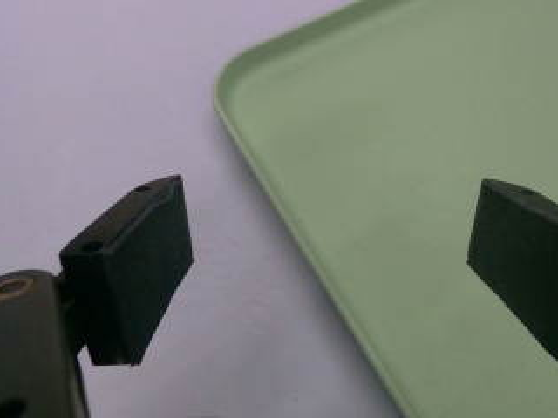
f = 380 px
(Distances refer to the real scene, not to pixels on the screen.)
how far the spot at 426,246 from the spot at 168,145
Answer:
139 millimeters
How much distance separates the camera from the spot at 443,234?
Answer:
162 millimeters
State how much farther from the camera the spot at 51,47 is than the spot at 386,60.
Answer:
38 millimeters
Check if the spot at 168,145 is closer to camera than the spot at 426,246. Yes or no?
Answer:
no
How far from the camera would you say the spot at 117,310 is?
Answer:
76 millimeters
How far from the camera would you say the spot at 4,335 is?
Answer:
62 millimeters
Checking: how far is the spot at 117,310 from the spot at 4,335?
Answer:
18 millimeters
